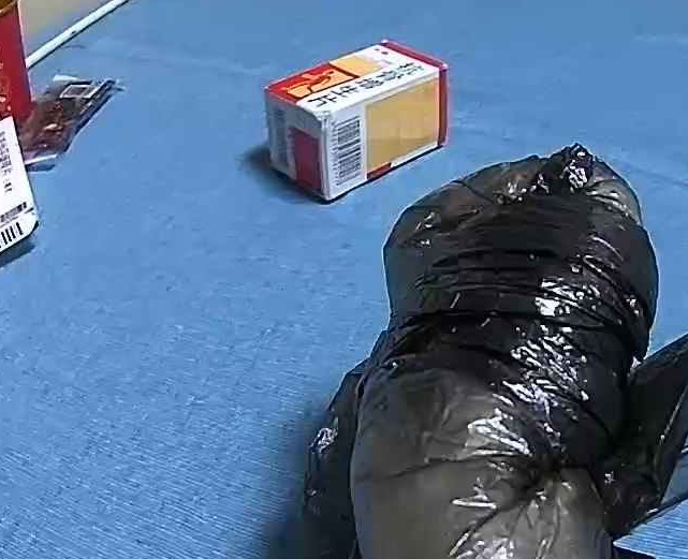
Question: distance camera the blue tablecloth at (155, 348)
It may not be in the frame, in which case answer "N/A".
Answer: 25.4 centimetres.

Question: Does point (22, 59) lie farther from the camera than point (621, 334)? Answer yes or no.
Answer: Yes.

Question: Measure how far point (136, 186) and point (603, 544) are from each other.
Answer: 30.6 centimetres.

